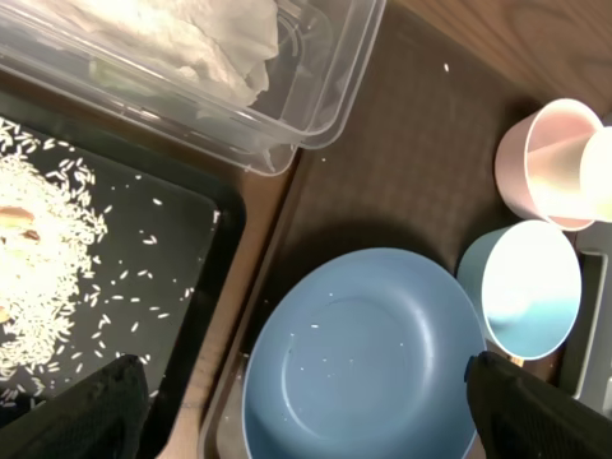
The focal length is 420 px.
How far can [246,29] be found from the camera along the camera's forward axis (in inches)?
10.99

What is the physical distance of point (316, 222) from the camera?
329mm

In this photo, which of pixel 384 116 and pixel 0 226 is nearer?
pixel 0 226

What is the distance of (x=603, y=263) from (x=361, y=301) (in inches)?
10.48

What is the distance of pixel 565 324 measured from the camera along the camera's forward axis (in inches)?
14.50

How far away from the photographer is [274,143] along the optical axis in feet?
1.008

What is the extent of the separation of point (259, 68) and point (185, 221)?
0.121m

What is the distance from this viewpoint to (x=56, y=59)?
0.254 meters

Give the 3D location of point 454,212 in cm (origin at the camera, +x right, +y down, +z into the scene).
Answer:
(13.7, -1.6, 38.3)

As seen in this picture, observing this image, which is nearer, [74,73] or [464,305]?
[74,73]

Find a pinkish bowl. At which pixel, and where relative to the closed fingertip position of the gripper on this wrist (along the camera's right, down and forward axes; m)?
(513, 166), offset (0.191, -0.092, 0.283)

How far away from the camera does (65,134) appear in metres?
0.261

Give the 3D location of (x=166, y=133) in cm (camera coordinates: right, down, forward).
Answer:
(-9.6, -6.6, 28.3)

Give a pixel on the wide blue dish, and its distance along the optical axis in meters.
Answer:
(365, 357), 0.338 meters

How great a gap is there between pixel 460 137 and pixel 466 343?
18.7 cm

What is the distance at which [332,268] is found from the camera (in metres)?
0.304

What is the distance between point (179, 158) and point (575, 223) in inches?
13.89

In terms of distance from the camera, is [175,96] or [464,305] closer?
[175,96]

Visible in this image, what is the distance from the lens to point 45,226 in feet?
0.843
